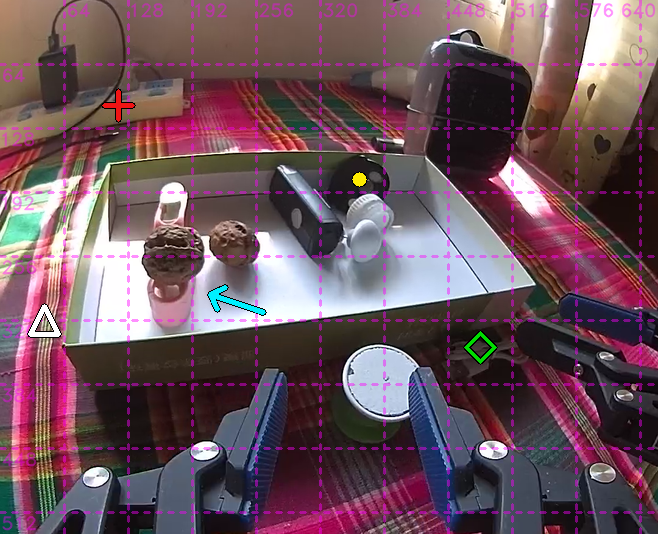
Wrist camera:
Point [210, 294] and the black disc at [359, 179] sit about 13.3 centimeters from each other.
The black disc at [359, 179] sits 26.2 centimeters from the camera.
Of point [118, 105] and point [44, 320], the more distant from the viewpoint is point [118, 105].
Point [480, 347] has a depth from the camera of 18.6 centimeters.
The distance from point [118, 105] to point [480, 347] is 40.2 centimeters.
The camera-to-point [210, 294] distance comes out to 19.5 centimeters.
